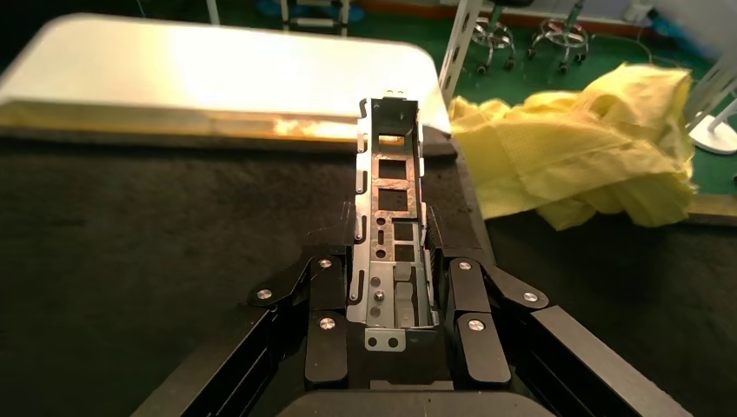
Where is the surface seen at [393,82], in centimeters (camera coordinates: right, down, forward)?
(3.4, -19.8, 57.4)

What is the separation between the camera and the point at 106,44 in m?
0.53

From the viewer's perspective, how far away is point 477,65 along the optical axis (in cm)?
212.7

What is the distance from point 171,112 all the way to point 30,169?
143 mm

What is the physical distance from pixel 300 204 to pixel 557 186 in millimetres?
323

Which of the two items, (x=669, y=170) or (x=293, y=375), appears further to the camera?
(x=669, y=170)

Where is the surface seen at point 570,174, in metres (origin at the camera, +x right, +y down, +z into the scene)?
(0.250, -0.049, 0.473)

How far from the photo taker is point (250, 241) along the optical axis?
0.35m

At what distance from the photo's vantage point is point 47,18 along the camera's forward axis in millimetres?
1468

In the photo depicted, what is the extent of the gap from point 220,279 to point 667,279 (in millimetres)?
535

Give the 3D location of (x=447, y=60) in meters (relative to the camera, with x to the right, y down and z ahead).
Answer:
(0.119, -0.238, 0.589)

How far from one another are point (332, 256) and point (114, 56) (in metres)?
0.58

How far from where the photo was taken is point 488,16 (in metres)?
2.46

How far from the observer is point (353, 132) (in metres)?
0.45

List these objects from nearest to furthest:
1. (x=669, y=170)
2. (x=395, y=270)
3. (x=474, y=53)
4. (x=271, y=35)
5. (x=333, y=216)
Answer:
(x=395, y=270) → (x=333, y=216) → (x=669, y=170) → (x=271, y=35) → (x=474, y=53)

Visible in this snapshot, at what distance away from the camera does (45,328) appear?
284mm

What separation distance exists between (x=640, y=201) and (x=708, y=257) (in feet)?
0.52

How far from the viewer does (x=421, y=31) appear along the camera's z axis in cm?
234.1

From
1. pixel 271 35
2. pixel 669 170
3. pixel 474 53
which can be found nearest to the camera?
pixel 669 170

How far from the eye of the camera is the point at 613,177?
452mm

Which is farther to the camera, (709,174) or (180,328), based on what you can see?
(709,174)

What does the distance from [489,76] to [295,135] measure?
1.92 m

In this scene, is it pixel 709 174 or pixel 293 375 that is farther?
pixel 709 174
